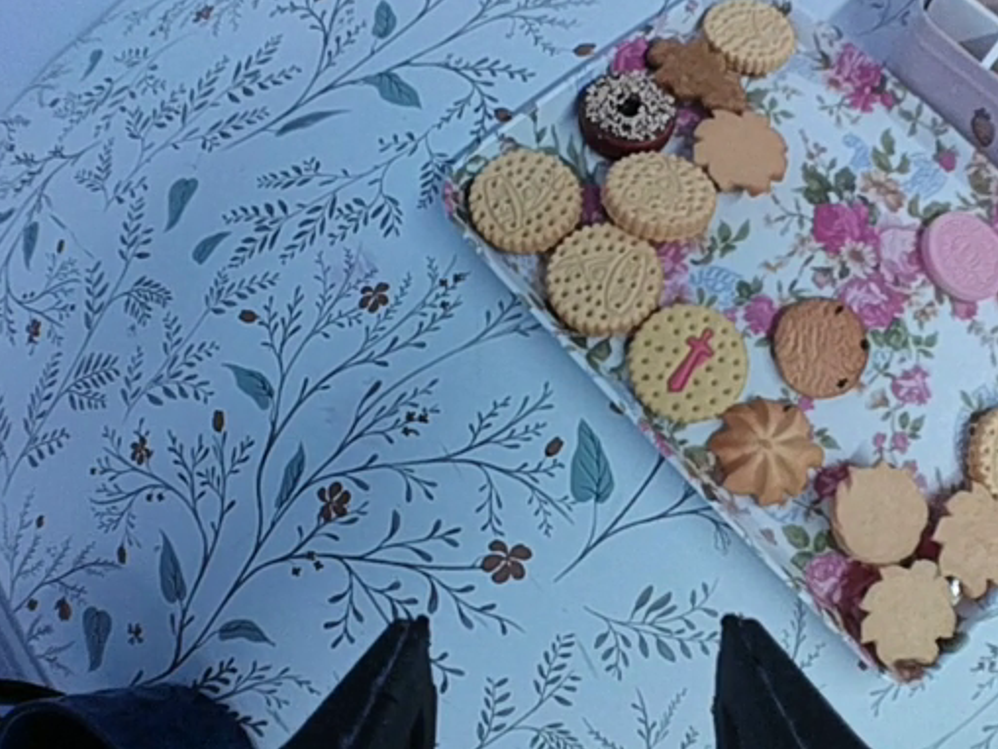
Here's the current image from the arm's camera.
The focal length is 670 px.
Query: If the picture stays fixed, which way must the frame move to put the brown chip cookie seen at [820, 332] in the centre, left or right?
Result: right
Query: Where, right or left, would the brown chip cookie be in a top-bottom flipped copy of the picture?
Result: right
